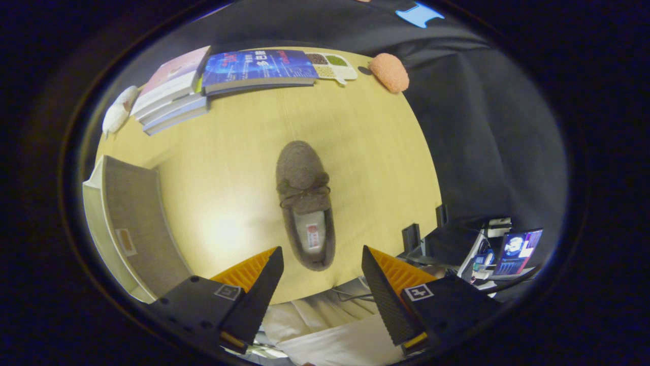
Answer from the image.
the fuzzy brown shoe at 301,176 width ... 6.9 cm
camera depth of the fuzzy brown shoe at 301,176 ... 23.7 cm
